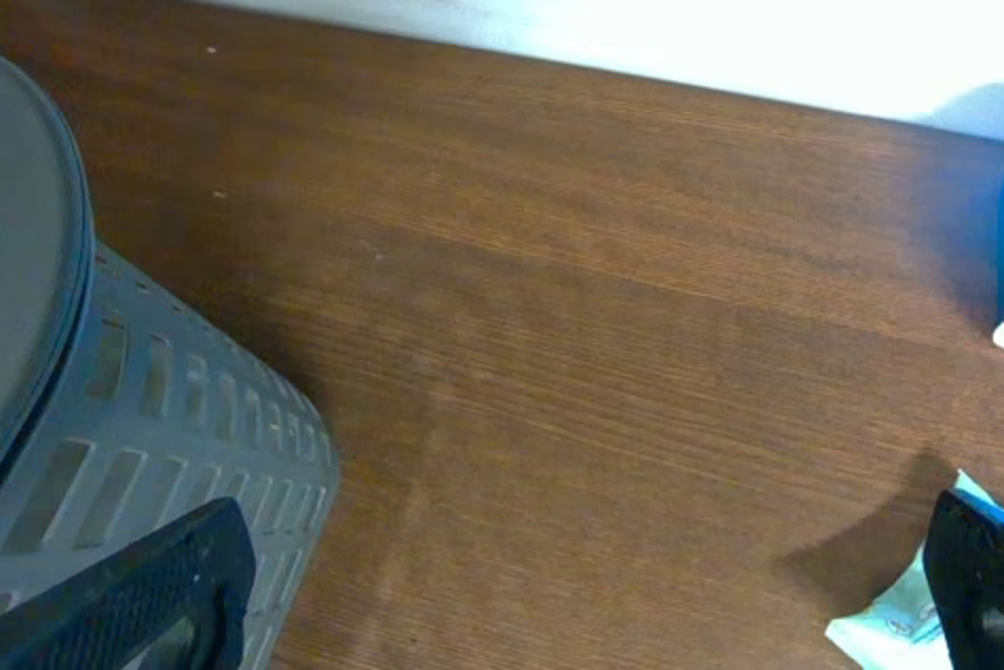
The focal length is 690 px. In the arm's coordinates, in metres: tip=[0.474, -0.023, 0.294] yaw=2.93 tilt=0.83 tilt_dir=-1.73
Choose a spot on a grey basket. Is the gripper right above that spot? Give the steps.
Grey basket: pixel (106, 417)
Where the gripper would land: (622, 553)
Offset right in the picture ≈ -0.138 m
Offset up in the picture ≈ 0.031 m
Picture right, in the arm's axes = (cos(yaw), sin(yaw)) = (cos(2.93), sin(2.93)) = (-0.978, 0.210)
Picture up, in the arm's axes = (-sin(yaw), cos(yaw)) = (-0.210, -0.978)
Move = offset right * picture right + offset up * picture up = -0.138 * (-0.978, 0.210) + 0.031 * (-0.210, -0.978) = (0.128, -0.059) m
Target = tip + move = (0.474, -0.023) + (0.128, -0.059) = (0.602, -0.082) m
Distance to move = sqrt(0.128^2 + (-0.059)^2) = 0.141 m
Lined up (within 0.02 m)? 0.141 >= 0.02, so no
